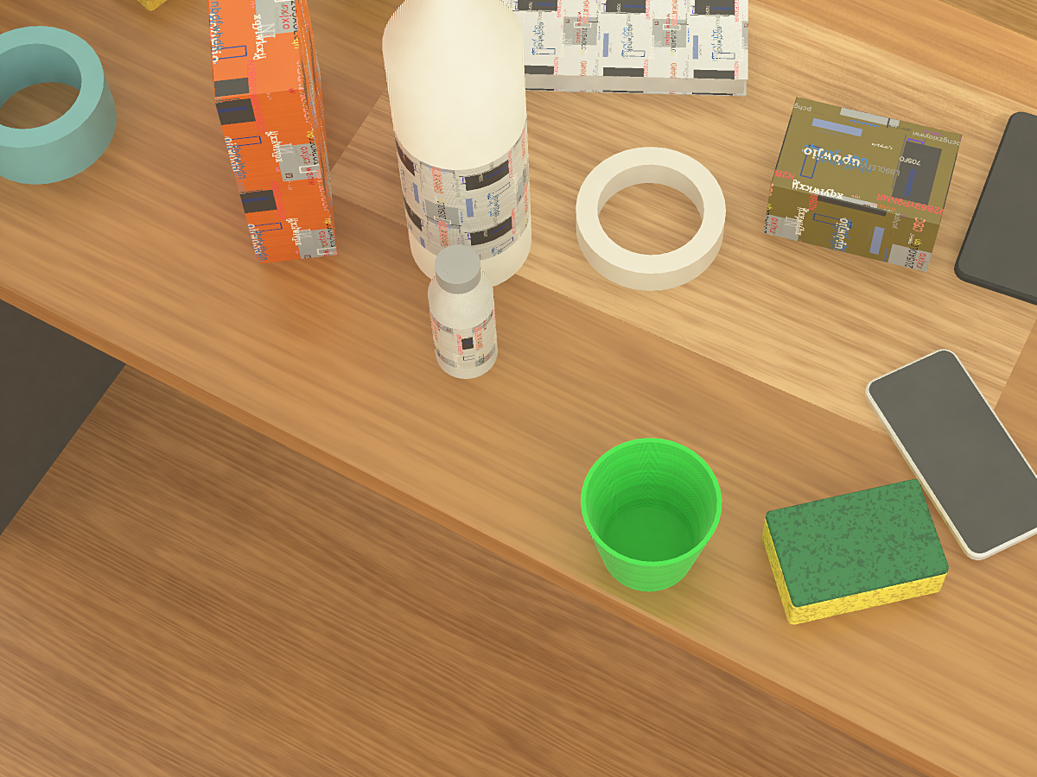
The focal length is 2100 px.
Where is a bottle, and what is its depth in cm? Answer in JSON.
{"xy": [462, 313], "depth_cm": 138.3}
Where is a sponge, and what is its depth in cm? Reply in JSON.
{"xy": [854, 552], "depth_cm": 135.0}
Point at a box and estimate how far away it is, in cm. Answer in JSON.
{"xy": [861, 183], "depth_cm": 144.8}
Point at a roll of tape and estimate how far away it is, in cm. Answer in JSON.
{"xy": [71, 131], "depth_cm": 150.7}
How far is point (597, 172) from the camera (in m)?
1.507
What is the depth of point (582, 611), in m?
2.142
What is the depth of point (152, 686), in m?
2.118
